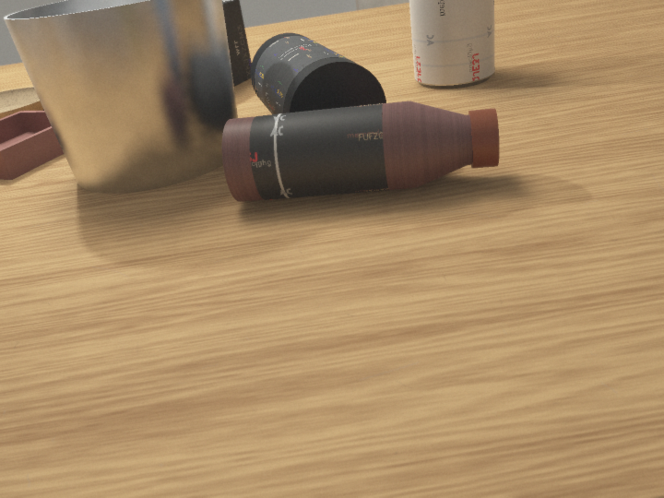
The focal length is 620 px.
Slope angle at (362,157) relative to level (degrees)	80
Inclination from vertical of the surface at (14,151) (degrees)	1
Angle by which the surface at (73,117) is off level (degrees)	86
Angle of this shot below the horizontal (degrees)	28
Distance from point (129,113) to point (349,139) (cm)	13.9
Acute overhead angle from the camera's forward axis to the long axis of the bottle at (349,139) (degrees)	79
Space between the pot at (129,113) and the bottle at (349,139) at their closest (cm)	4.0
